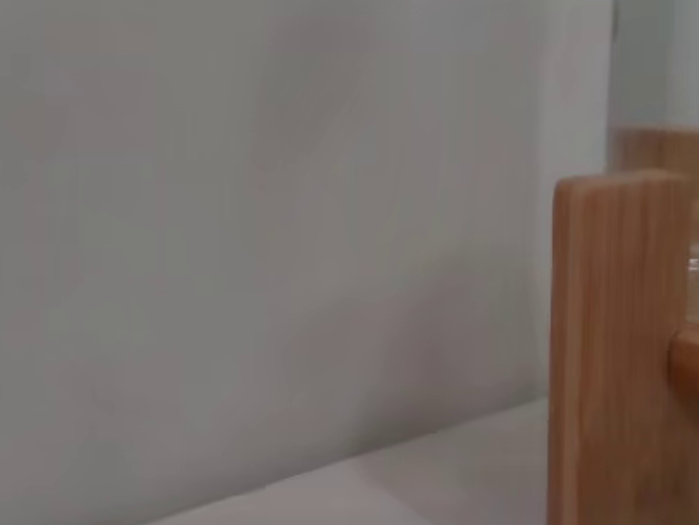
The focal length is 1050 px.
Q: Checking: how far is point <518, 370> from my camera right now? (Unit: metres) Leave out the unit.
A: 0.508
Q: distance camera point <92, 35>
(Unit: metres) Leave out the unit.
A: 0.345
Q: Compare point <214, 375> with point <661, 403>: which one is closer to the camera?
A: point <661, 403>
